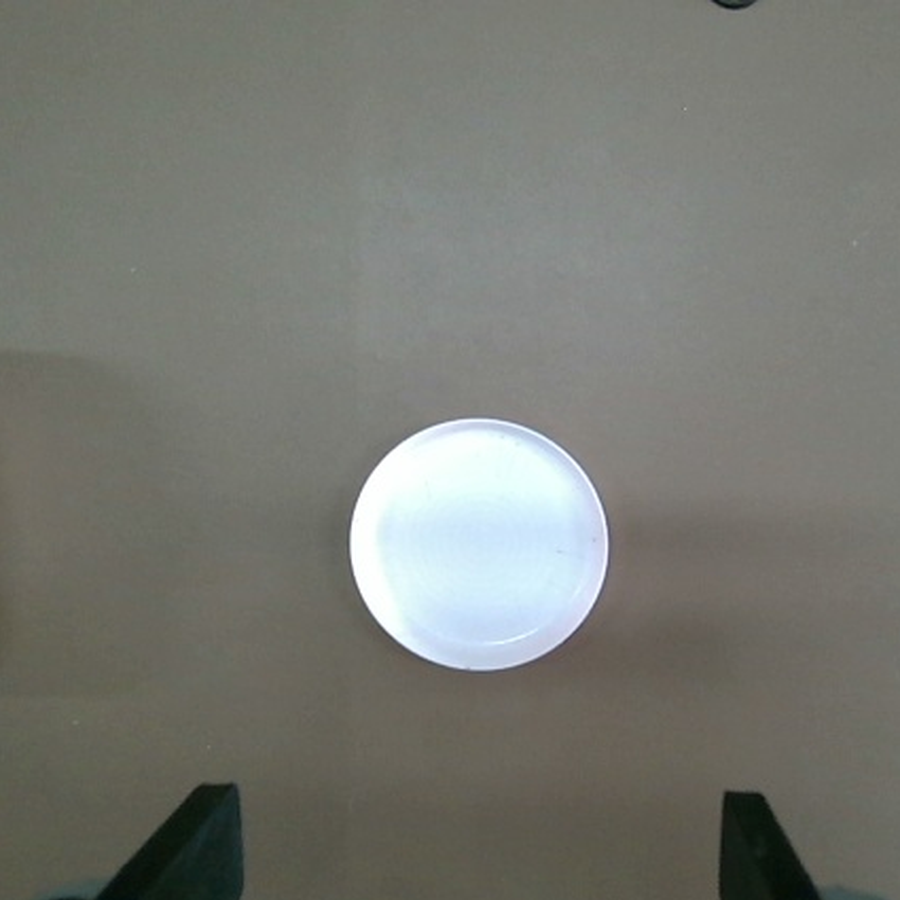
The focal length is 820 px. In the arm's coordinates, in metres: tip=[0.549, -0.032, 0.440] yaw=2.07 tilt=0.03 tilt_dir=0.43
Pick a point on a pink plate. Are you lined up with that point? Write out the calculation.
Pink plate: at (479, 543)
Going straight down, the gripper lands at: (523, 507)
Offset right in the image ≈ -0.032 m
Offset up in the image ≈ -0.026 m
Image right, in the arm's axes = (cos(yaw), sin(yaw)) = (cos(2.07), sin(2.07)) = (-0.479, 0.878)
Image up, in the arm's axes = (-sin(yaw), cos(yaw)) = (-0.878, -0.479)
Move = offset right × image right + offset up × image up = -0.032 × (-0.479, 0.878) + (-0.026) × (-0.878, -0.479) = (0.038, -0.016) m
Goal = tip + move = (0.549, -0.032) + (0.038, -0.016) = (0.587, -0.048) m
Distance to move = √(0.038² + (-0.016)²) = 0.041 m
Lined up (within 0.02 m)? 0.041 ≥ 0.02, so no
